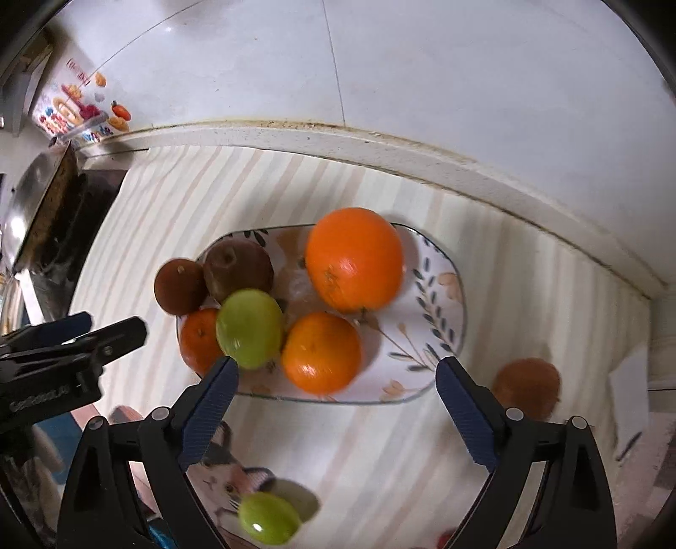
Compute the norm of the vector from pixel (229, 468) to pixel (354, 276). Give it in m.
~0.242 m
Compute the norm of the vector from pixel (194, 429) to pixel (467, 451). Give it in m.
~0.239 m
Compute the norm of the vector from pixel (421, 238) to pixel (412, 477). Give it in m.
~0.227 m
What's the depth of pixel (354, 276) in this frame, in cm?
~17.4 cm
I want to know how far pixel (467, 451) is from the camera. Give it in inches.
~7.5 in
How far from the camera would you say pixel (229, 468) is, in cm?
~21.3 cm
